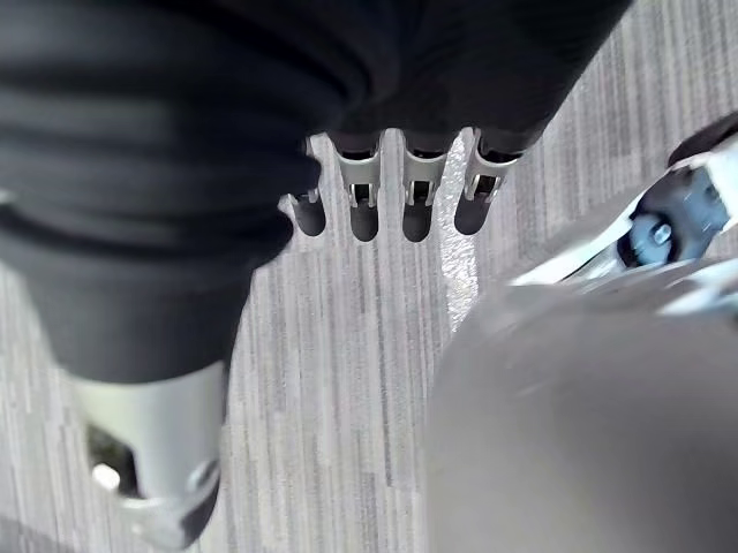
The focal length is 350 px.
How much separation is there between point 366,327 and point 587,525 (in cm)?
51.2

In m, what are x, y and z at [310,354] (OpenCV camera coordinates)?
(-0.098, 0.129, 0.698)

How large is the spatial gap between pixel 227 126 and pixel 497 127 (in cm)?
7.2

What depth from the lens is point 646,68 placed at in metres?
0.462

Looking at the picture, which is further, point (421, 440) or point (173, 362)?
point (421, 440)

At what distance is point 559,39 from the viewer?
59mm

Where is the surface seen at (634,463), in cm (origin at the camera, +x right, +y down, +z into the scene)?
(11.0, 6.9, 13.8)

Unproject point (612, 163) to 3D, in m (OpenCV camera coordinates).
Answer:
(0.354, -0.178, 0.484)

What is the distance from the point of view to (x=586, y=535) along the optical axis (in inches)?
5.52

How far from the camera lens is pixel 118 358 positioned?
0.056 meters

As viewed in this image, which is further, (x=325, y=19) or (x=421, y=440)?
(x=421, y=440)

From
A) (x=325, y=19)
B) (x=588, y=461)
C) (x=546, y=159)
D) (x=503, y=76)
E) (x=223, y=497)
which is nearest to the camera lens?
(x=325, y=19)

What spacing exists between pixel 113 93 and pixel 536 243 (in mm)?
572

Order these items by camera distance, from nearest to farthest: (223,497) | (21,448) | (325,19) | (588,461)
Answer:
(325,19)
(588,461)
(223,497)
(21,448)

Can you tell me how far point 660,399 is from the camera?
144 millimetres

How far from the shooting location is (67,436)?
1.051 m

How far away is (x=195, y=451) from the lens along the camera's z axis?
68mm

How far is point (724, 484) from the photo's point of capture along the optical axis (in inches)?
4.21

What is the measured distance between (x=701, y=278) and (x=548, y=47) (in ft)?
0.633

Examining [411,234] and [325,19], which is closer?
[325,19]

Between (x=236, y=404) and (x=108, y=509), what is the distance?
60.6cm

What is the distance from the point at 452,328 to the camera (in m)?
0.578

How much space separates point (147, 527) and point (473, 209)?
0.157 m
